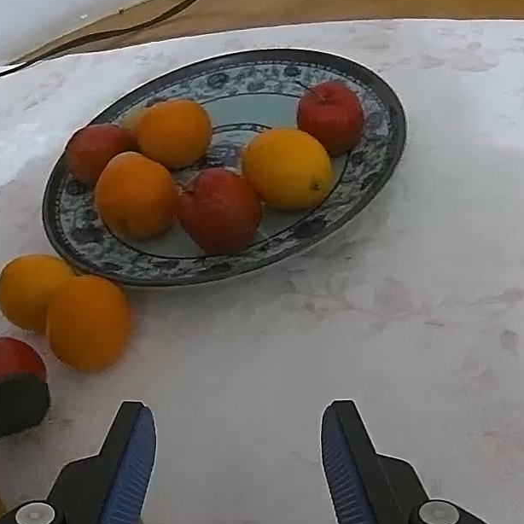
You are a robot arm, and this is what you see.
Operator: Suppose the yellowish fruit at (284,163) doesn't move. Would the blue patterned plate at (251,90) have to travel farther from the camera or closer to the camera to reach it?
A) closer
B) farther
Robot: A
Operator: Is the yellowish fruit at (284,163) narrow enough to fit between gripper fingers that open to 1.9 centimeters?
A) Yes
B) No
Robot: B
